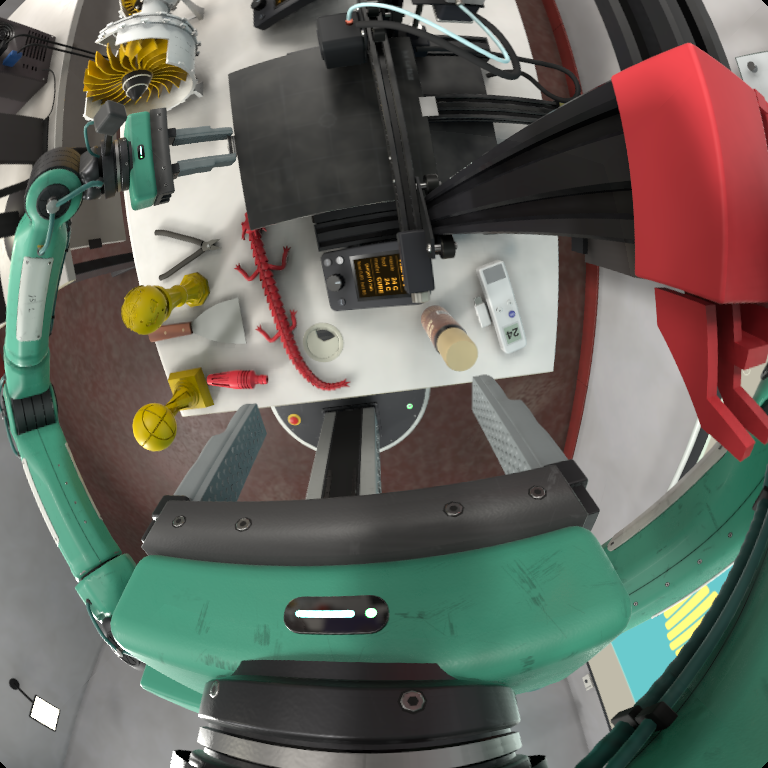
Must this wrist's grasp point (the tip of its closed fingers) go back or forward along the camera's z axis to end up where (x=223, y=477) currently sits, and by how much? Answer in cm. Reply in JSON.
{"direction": "back", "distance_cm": 4.9}

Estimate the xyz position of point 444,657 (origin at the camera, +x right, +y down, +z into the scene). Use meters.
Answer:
(0.010, 0.043, 0.038)

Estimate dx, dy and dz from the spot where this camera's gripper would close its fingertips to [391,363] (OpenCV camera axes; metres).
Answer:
(0.023, -0.046, 0.383)

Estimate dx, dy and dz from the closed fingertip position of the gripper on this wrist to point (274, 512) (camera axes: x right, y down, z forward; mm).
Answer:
(-17, 20, -91)

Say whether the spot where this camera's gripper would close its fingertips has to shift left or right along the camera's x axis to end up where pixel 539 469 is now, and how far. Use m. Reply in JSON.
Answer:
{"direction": "right", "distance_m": 0.050}

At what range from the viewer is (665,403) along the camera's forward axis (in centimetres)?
82.4

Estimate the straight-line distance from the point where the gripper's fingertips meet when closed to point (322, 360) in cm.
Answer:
38.9

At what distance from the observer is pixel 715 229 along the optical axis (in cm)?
2.8

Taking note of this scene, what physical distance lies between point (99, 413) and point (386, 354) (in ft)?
6.31

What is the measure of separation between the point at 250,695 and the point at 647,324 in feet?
4.28

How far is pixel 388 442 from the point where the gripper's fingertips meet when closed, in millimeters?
1054

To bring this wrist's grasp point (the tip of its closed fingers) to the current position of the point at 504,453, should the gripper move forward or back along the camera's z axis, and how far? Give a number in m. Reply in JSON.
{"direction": "back", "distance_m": 0.047}

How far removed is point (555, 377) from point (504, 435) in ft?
4.96

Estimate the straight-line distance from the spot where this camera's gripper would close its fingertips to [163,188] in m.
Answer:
0.32

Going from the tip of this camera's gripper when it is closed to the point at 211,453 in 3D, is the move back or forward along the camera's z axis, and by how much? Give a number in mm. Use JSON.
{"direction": "back", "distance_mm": 44}

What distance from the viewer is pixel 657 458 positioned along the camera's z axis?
868mm

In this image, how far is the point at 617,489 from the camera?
1.12 metres

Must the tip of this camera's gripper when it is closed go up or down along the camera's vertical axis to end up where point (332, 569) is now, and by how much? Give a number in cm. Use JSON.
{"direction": "down", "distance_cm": 2.5}

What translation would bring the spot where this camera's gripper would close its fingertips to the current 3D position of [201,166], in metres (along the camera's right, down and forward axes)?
(-0.199, -0.261, 0.108)

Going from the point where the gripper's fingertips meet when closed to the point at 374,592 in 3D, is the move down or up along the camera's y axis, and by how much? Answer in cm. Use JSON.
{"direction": "down", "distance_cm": 2.6}
